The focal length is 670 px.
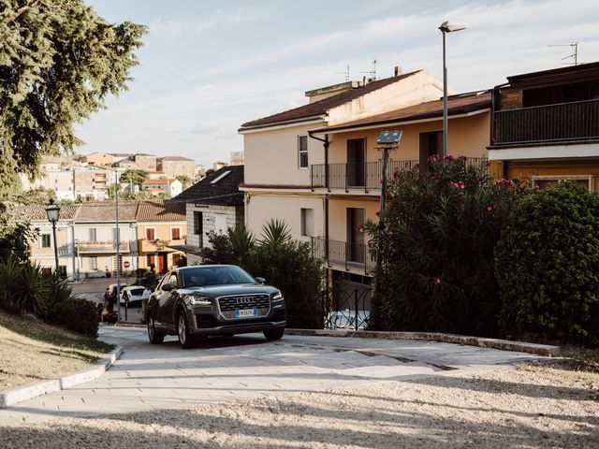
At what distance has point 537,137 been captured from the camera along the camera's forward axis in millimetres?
19203

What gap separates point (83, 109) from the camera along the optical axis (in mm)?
19266

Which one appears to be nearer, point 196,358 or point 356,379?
point 356,379

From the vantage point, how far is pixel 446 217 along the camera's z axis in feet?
41.5

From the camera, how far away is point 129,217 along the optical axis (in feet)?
252

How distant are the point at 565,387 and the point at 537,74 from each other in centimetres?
1426

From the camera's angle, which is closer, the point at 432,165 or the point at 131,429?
the point at 131,429

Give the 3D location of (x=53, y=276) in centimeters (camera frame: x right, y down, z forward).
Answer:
(-573, 121, 1561)

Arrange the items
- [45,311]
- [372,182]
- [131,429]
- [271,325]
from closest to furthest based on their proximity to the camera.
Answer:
[131,429], [271,325], [45,311], [372,182]

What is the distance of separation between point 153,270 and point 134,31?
154 feet

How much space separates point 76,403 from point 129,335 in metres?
13.8

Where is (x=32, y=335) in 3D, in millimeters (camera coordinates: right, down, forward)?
(-4628, 1921, 11594)

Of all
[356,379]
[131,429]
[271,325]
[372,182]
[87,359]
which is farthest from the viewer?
[372,182]

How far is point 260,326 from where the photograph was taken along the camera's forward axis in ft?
40.7

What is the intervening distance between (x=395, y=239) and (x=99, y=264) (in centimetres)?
6726

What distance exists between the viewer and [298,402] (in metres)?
6.52

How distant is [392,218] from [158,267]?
66454 millimetres

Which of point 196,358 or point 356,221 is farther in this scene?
point 356,221

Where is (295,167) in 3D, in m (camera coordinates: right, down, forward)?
(-0.21, -2.81, 33.22)

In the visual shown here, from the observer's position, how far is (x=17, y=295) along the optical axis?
14.6 meters

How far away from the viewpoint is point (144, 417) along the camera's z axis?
5.98 m

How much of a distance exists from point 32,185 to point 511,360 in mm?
18780

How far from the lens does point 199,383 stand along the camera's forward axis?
25.9 ft
